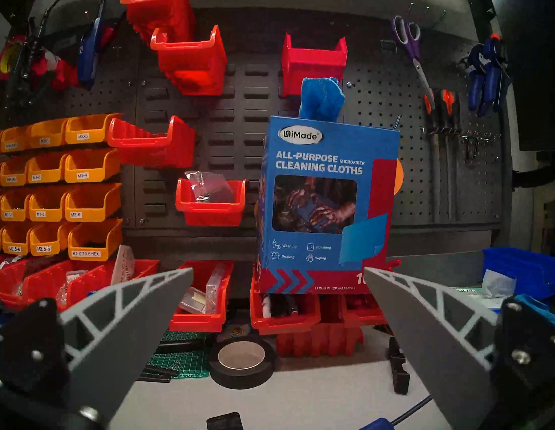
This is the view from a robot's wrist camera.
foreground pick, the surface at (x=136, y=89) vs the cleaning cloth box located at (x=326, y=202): the cleaning cloth box located at (x=326, y=202)
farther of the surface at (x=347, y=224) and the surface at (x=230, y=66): the surface at (x=230, y=66)
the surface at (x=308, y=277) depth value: 13 inches
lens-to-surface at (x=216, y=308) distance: 15 inches
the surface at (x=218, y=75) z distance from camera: 17 inches
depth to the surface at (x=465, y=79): 21 inches
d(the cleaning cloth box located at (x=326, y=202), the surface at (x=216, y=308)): 9 inches
